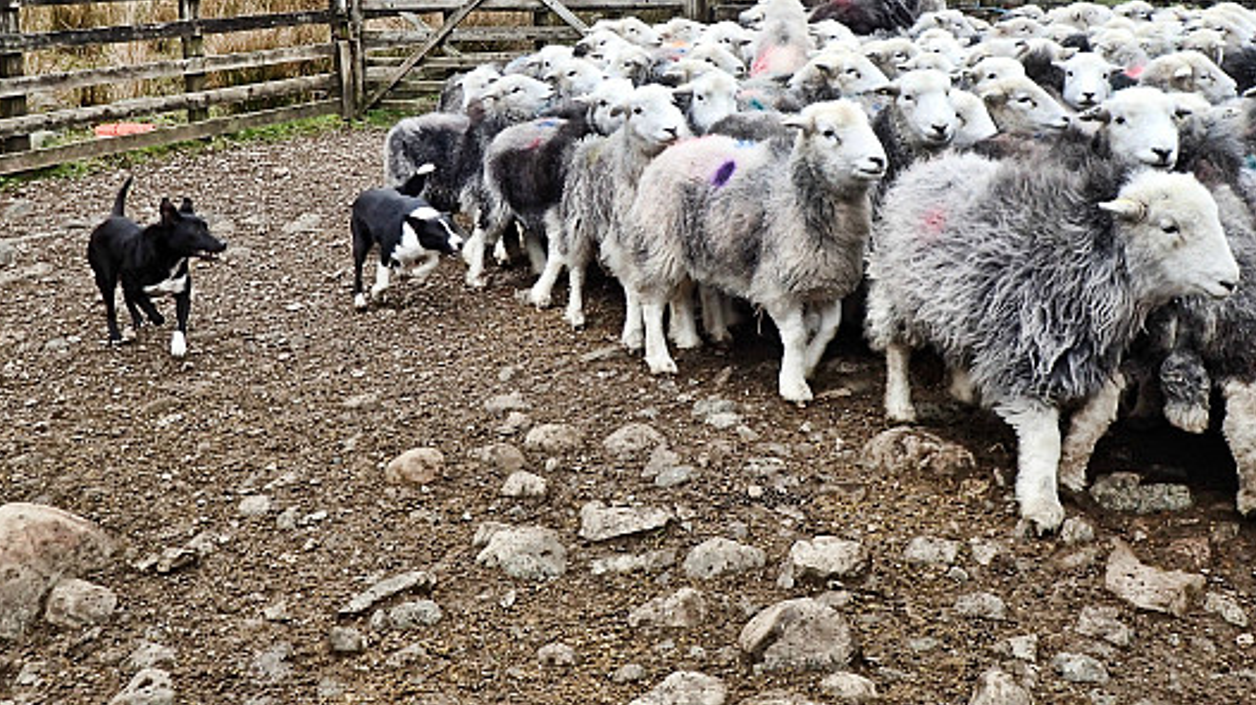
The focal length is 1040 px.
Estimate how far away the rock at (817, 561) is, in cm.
368.4
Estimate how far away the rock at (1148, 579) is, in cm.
351.0
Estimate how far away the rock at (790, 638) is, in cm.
327.9
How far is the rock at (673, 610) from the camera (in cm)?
349.4
